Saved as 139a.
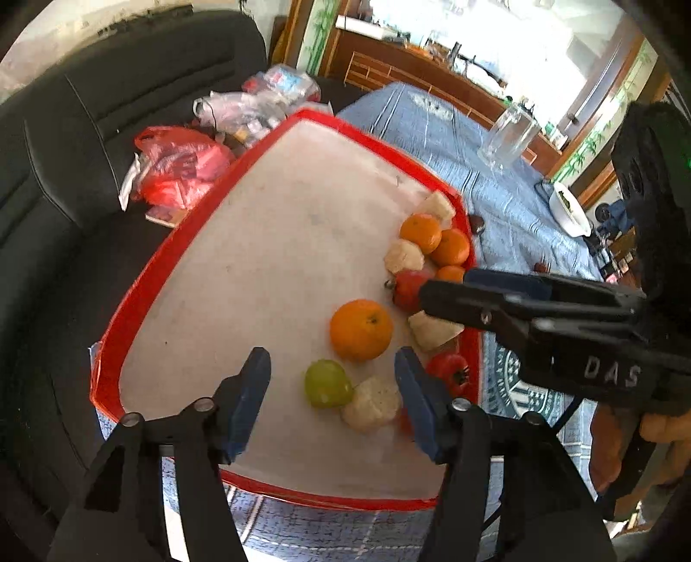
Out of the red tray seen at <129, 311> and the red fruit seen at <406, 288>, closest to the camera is the red tray.
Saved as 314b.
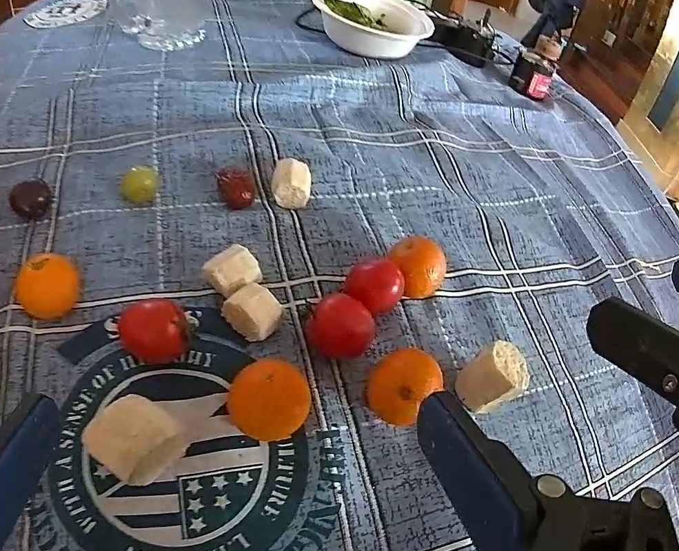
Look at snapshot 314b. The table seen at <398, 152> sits 345 millimetres from the camera.
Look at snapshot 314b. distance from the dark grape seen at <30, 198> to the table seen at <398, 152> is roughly 280 millimetres
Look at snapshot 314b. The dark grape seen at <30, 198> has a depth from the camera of 209 millimetres.
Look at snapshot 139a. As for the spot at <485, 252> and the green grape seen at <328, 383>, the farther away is the spot at <485, 252>.
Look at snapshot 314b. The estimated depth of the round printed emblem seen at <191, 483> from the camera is 160 millimetres.
